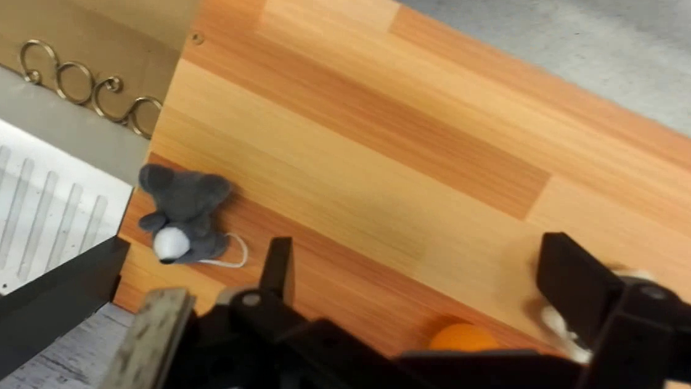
Give me the range from the camera to point (70, 336). 268 mm.
Give me the range from the camera to point (611, 186). 253 mm.
Give me the range from the camera to point (489, 359). 94 mm.
Give me the range from the camera to point (117, 227). 296 mm.
